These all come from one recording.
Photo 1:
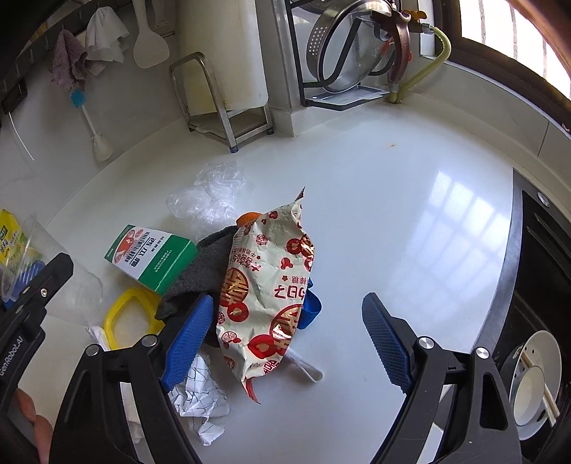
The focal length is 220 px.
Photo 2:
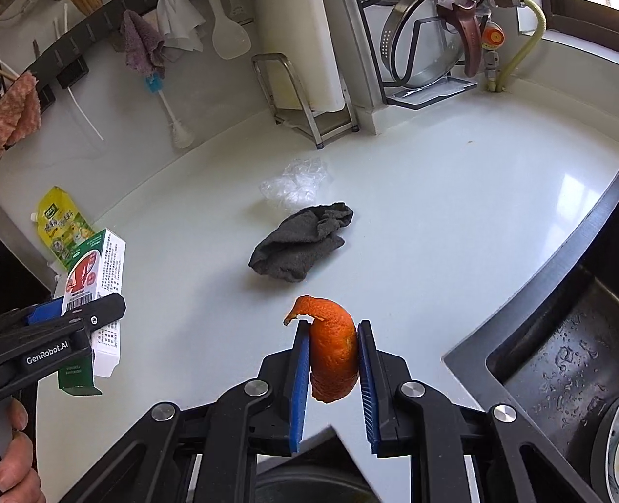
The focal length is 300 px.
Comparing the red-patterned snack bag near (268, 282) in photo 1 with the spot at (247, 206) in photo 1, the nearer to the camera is the red-patterned snack bag near (268, 282) in photo 1.
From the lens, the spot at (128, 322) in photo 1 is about 16 centimetres away.
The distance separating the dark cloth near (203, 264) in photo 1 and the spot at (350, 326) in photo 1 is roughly 11 centimetres.
